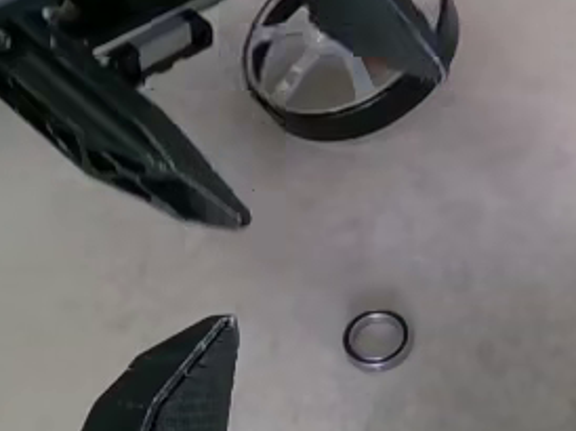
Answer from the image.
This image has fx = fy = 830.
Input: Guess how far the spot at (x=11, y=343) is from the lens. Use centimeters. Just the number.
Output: 26
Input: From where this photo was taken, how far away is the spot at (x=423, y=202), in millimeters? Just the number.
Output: 264
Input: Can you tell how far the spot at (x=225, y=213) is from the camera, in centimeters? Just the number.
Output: 18
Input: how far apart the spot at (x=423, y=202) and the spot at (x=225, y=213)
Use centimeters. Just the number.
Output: 10
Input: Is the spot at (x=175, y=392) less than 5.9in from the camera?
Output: yes
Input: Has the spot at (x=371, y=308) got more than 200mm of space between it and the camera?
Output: yes
